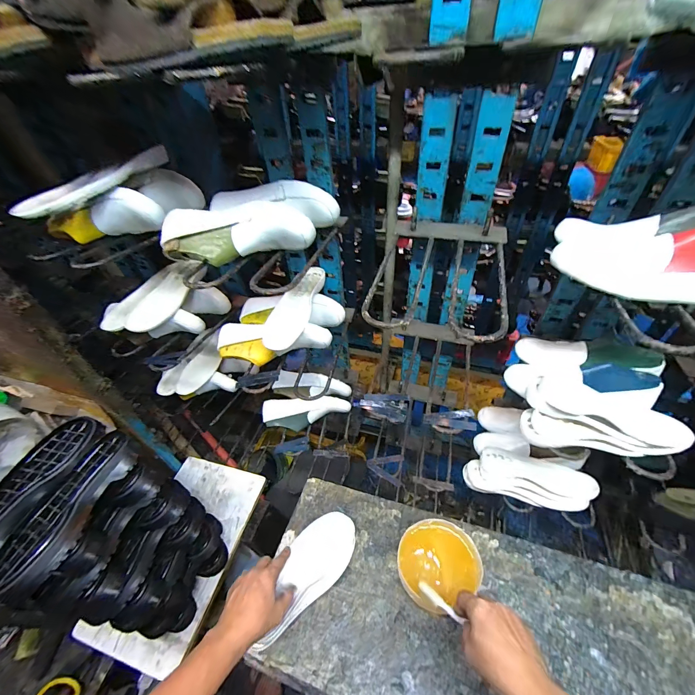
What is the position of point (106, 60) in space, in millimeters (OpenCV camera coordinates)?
(-271, -323, 356)

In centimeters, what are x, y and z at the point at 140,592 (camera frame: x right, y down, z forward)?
(-40.7, 48.2, 62.2)

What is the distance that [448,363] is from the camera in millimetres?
894

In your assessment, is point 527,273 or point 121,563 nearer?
point 121,563

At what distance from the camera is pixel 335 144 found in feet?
3.480

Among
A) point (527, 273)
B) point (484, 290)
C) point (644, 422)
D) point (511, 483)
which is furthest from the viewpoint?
point (484, 290)

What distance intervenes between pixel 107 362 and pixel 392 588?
104.3 centimetres

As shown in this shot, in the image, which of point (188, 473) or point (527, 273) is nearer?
point (188, 473)

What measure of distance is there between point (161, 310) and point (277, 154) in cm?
42.0

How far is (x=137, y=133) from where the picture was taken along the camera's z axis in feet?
2.316

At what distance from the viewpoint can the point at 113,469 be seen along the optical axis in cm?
58.2

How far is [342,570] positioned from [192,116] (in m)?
1.047

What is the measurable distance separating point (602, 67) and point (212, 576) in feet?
5.258

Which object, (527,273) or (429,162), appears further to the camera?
(527,273)

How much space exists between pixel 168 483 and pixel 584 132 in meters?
1.385

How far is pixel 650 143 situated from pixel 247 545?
3.937 feet

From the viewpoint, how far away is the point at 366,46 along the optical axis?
0.499 meters

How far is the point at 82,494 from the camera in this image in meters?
0.544

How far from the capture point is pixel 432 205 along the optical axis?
60.4 cm

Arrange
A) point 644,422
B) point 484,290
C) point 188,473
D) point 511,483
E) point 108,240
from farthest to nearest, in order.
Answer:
point 484,290
point 188,473
point 511,483
point 108,240
point 644,422

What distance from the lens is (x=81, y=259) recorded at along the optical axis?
1.933 feet

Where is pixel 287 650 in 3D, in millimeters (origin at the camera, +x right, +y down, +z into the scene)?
(-109, 552, 576)

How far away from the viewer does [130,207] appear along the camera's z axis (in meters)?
0.581
